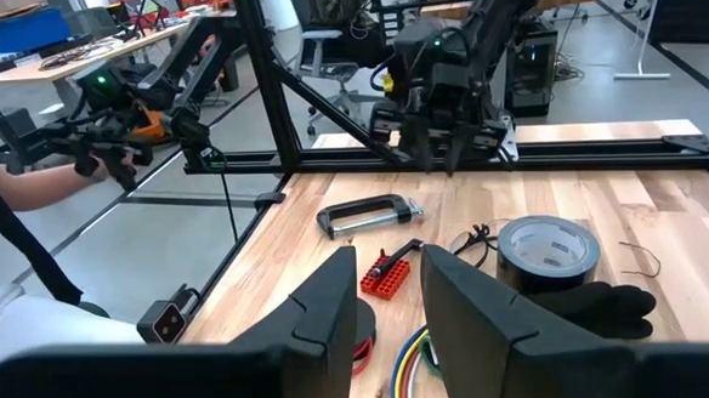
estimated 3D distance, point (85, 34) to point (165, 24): 66 centimetres.
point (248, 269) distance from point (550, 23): 266 centimetres.
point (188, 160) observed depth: 91 centimetres.
